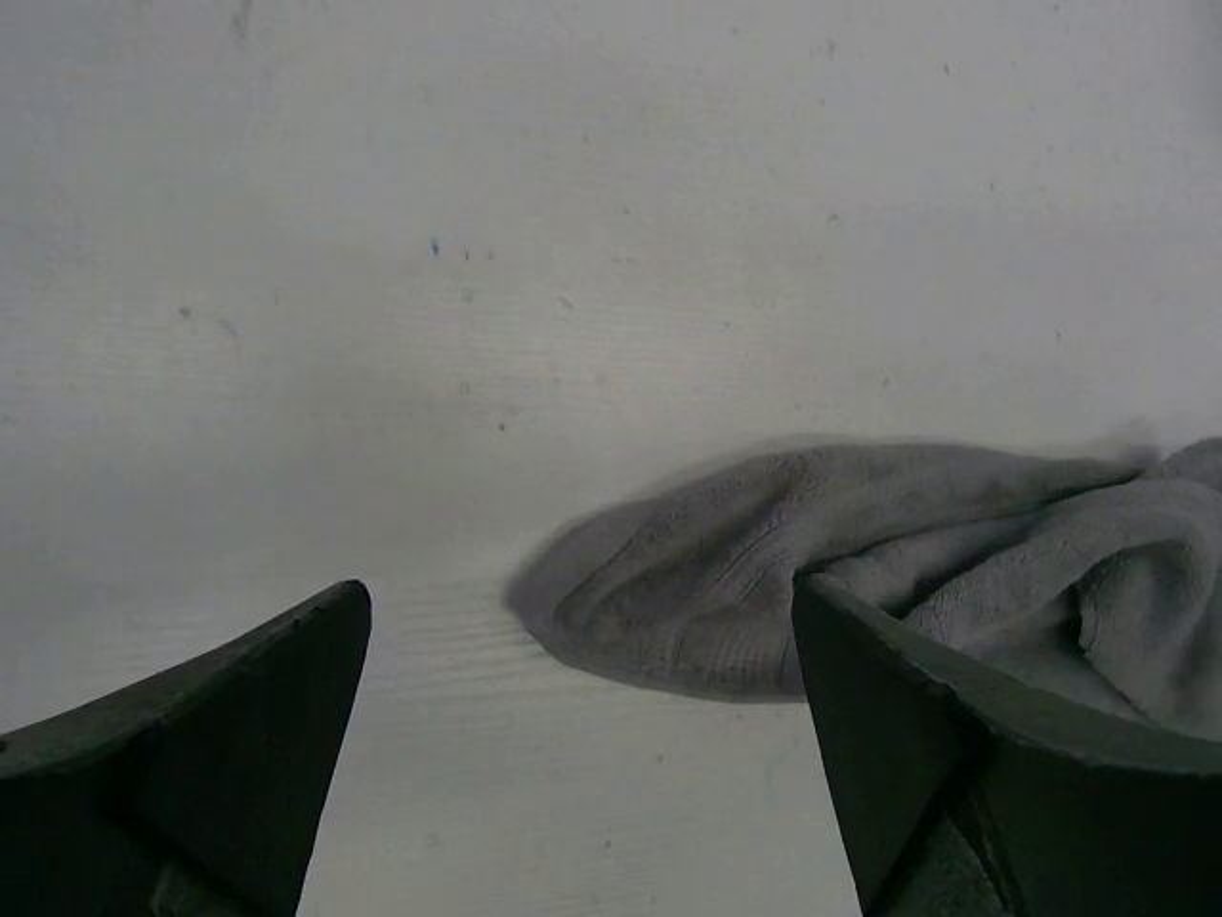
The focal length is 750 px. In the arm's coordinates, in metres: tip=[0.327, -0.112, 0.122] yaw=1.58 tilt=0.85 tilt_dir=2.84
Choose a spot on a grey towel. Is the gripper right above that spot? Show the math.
Grey towel: pixel (1062, 572)
Spot straight below the gripper: (486, 522)
Gap right in the picture ≈ 0.203 m
Gap up in the picture ≈ -0.021 m
Picture right, in the arm's axes = (cos(yaw), sin(yaw)) = (cos(1.58), sin(1.58)) = (-0.009, 1.000)
Picture up, in the arm's axes = (-sin(yaw), cos(yaw)) = (-1.000, -0.009)
Move = gap right × picture right + gap up × picture up = 0.203 × (-0.009, 1.000) + (-0.021) × (-1.000, -0.009) = (0.019, 0.203) m
New position = tip + move = (0.327, -0.112) + (0.019, 0.203) = (0.346, 0.091) m
Length of the move = √(0.019² + 0.203²) = 0.204 m
Lined up (within 0.02 m)? 0.204 ≥ 0.02, so no
